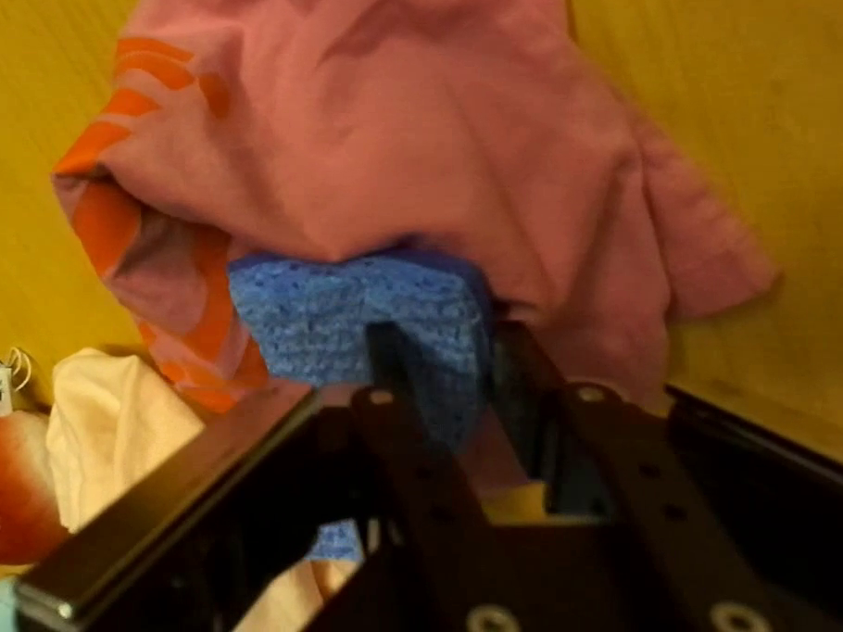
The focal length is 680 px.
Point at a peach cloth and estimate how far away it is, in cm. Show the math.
Location: (359, 109)
Opposite edges: (57, 189), (703, 179)
Size in the image = √((703 - 57)² + (189 - 179)²) = 646 px
Actual size ≈ 16.8 cm
Distance = focal length × actual size / size in the image = 680 × 16.8 / 646 = 17.7 cm
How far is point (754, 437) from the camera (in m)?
0.110
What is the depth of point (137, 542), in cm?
8.7
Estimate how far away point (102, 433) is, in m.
0.273
